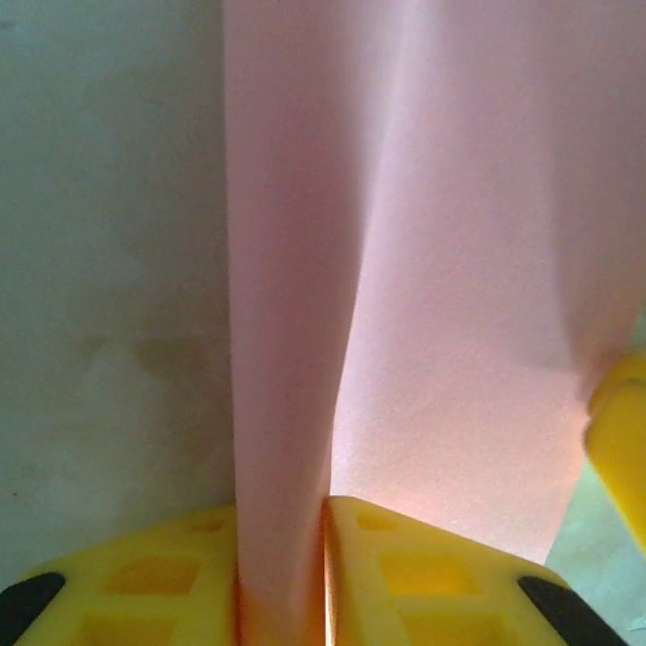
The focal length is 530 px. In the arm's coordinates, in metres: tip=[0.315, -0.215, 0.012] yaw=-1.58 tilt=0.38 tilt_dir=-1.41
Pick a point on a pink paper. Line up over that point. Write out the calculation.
Pink paper: at (471, 167)
Going straight down, the gripper lands at: (289, 520)
Gap right in the image ≈ 0.030 m
Gap up in the image ≈ 0.059 m
Image right, in the arm's axes = (cos(yaw), sin(yaw)) = (cos(-1.58), sin(-1.58)) = (-0.009, -1.000)
Image up, in the arm's axes = (-sin(yaw), cos(yaw)) = (1.000, -0.009)
Move = gap right * image right + gap up * image up = 0.030 * (-0.009, -1.000) + 0.059 * (1.000, -0.009) = (0.059, -0.031) m
Target = tip + move = (0.315, -0.215) + (0.059, -0.031) = (0.374, -0.246) m
Distance to move = sqrt(0.059^2 + (-0.031)^2) = 0.067 m
Already lined up (within 0.02 m)? 0.067 >= 0.02, so no
